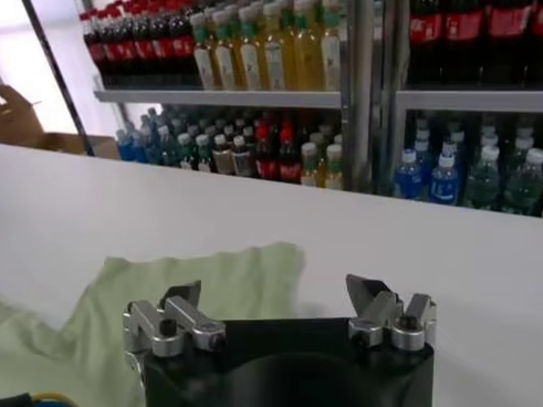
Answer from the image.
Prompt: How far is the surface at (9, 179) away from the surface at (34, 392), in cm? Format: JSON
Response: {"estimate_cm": 41.0}

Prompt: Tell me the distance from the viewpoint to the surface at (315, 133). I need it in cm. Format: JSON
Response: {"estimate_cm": 102.9}

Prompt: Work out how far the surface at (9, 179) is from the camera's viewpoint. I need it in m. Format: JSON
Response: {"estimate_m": 0.539}

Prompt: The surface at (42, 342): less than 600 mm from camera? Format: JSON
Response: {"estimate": true}

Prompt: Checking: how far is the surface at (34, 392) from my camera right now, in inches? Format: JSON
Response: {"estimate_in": 9.5}

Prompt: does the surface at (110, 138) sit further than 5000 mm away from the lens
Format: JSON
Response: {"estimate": false}

